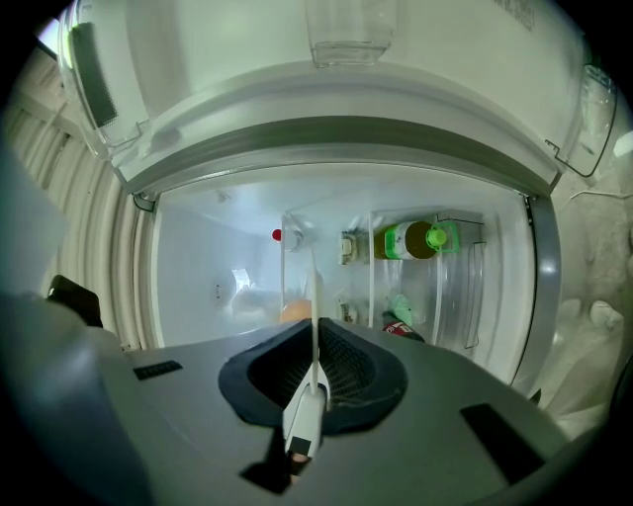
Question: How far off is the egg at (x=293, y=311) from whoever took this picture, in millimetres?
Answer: 139 millimetres

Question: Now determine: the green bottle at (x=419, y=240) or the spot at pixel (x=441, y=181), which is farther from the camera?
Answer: the green bottle at (x=419, y=240)

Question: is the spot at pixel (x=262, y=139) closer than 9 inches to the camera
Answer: yes

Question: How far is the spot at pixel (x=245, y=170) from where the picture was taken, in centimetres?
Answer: 17.7 centimetres

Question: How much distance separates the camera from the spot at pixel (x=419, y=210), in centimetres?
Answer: 29.2 centimetres

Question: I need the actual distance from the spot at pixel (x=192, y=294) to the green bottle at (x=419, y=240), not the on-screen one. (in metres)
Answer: 0.536 metres

